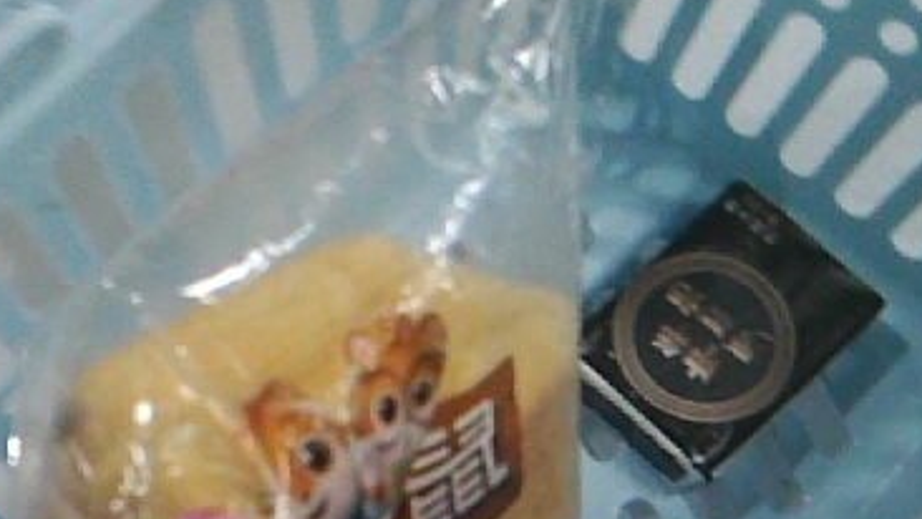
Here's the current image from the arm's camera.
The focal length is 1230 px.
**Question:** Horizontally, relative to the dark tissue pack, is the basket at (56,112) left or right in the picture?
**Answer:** left

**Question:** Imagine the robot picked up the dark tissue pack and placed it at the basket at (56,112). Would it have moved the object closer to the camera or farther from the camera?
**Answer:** closer

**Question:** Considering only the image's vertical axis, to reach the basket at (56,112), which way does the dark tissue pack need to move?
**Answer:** up

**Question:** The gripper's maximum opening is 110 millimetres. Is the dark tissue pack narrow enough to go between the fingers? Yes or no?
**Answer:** yes

